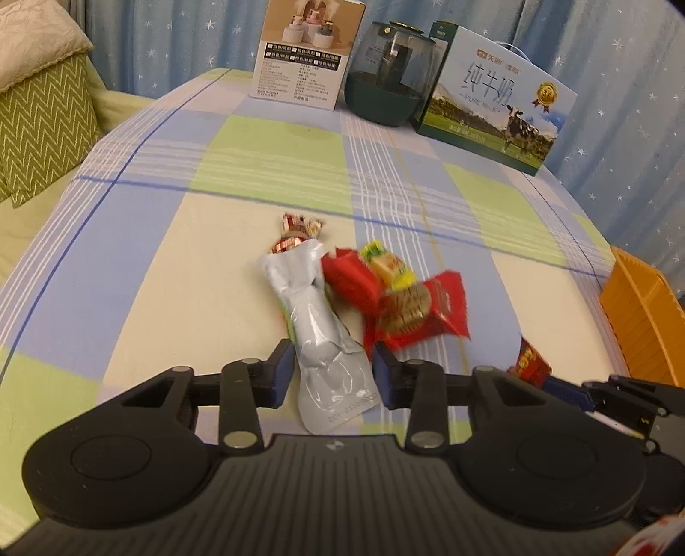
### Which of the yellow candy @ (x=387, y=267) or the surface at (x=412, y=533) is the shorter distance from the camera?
the surface at (x=412, y=533)

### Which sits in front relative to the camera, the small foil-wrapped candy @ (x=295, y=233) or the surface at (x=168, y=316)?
the surface at (x=168, y=316)

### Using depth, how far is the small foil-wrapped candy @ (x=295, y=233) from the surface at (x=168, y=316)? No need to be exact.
4 inches

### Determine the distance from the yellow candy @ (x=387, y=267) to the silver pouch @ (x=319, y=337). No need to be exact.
4 inches

